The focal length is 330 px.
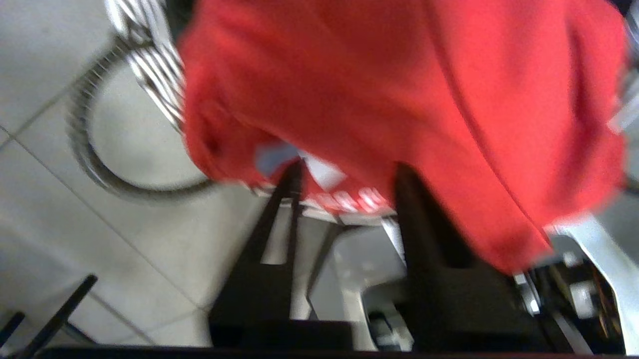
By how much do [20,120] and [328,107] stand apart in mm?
821

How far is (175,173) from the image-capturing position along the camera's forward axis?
70.1cm

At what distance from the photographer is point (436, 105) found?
14.5 cm

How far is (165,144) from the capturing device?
66.7 centimetres

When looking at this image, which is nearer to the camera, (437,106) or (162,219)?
(437,106)

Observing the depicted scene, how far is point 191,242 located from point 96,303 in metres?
0.447

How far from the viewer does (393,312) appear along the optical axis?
0.524 meters

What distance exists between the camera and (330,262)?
1.431 feet

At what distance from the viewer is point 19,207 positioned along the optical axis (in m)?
0.792

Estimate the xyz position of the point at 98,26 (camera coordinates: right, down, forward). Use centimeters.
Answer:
(-38.1, -27.1, 56.2)

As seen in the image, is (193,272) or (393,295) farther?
(193,272)

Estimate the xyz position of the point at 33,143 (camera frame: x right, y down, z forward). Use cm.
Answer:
(-61.7, -8.3, 70.3)

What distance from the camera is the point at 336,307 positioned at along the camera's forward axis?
483 mm

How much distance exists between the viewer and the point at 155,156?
0.685 meters

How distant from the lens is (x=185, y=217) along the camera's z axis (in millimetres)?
759

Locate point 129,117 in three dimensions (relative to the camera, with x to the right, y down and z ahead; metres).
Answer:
(-0.376, -0.128, 0.645)

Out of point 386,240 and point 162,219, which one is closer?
point 386,240

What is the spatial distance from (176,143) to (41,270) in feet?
2.024

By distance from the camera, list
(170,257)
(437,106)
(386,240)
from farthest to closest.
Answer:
1. (170,257)
2. (386,240)
3. (437,106)

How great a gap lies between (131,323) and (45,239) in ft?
1.179

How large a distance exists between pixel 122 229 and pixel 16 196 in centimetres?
25.8

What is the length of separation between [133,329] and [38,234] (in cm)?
40.8

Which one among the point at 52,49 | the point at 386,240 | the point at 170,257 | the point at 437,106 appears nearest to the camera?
the point at 437,106
